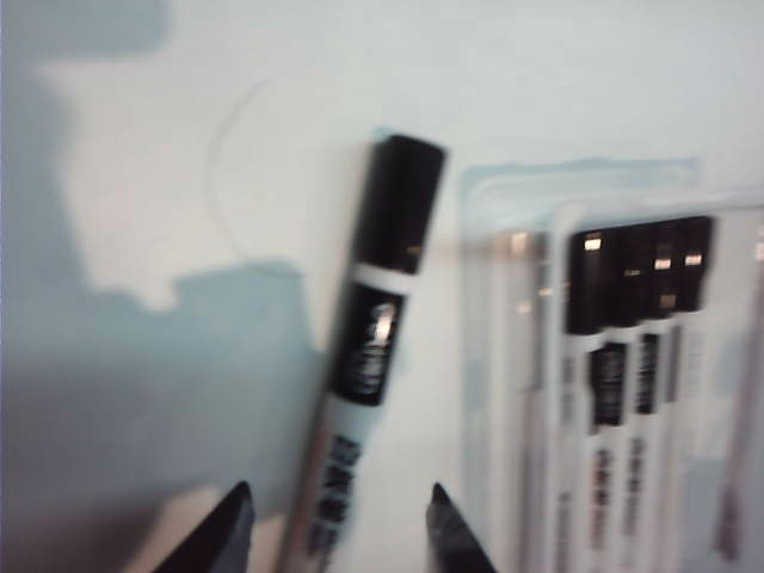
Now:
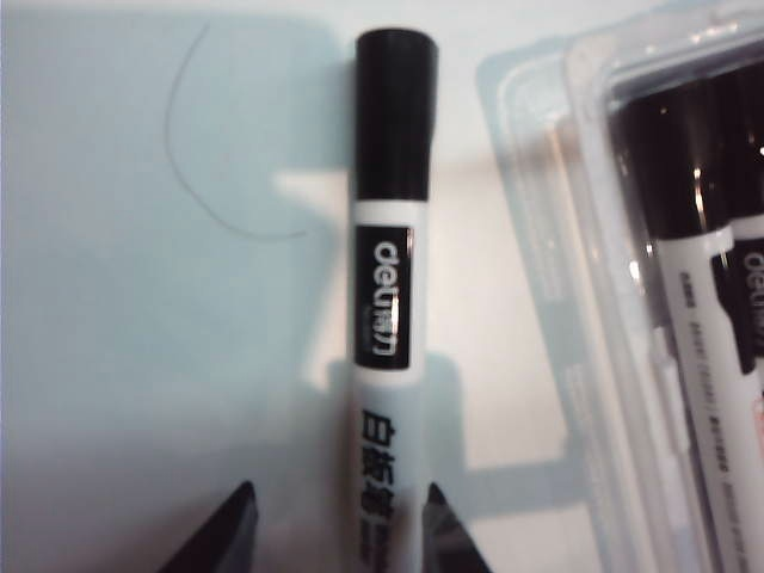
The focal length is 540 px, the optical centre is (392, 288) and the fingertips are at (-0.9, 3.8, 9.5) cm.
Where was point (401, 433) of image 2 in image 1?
[364, 457]
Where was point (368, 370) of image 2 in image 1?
[346, 403]
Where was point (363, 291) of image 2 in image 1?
[354, 339]
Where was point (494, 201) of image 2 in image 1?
[451, 276]
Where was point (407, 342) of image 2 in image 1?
[383, 385]
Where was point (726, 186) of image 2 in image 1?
[608, 305]
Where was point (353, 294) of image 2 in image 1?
[340, 337]
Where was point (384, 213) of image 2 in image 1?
[384, 279]
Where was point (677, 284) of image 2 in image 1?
[563, 365]
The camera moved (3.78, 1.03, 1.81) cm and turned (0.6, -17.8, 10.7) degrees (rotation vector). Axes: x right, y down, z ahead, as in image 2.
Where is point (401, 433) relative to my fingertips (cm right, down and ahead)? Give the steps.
Match in image 1: (364, 457)
Lens distortion: small
Corrected for the turn = (364, 457) rotated by (-0.6, 17.8, -10.7) degrees = (569, 457)
Parallax in x = 569 - 401 = 168 px
Pixels from centre = 569 - 392 = 177 px
Depth = (focal length · move right - pixels from centre · move ahead) / parallax = (540 · 3.78 - 177 · 1.81) / 168 = (2041.2 - 320.37) / 168 = 1720.83 / 168 = 10.2 cm
Right of the camera = (x - centre x) · depth / focal length = (401 - 392) · 10.2 / 540 = 0.2 cm
Down from the camera = (y - centre y) · depth / focal length = (433 - 288) · 10.2 / 540 = 2.7 cm
Offset = (right, down, depth) - fingertips = (0.2, 2.7, 10.2) - (-0.9, 3.8, 9.5) = (1.1, -1.1, 0.7) cm
Between the fingers? maybe
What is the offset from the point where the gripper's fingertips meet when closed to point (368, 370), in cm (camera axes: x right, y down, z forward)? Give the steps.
Match in image 1: (346, 403)
Lens distortion: small
Corrected for the turn = (346, 403) rotated by (-0.6, 17.8, -10.7) degrees = (539, 403)
Parallax in x = 539 - 368 = 171 px
Pixels from centre = 539 - 392 = 147 px
Depth = (focal length · move right - pixels from centre · move ahead) / parallax = (540 · 3.78 - 147 · 1.81) / 171 = (2041.2 - 266.07) / 171 = 1775.13 / 171 = 10.4 cm
Right of the camera = (x - centre x) · depth / focal length = (368 - 392) · 10.4 / 540 = -0.5 cm
Down from the camera = (y - centre y) · depth / focal length = (370 - 288) · 10.4 / 540 = 1.6 cm
Offset = (right, down, depth) - fingertips = (-0.5, 1.6, 10.4) - (-0.9, 3.8, 9.5) = (0.4, -2.2, 0.9) cm
Between the fingers? no
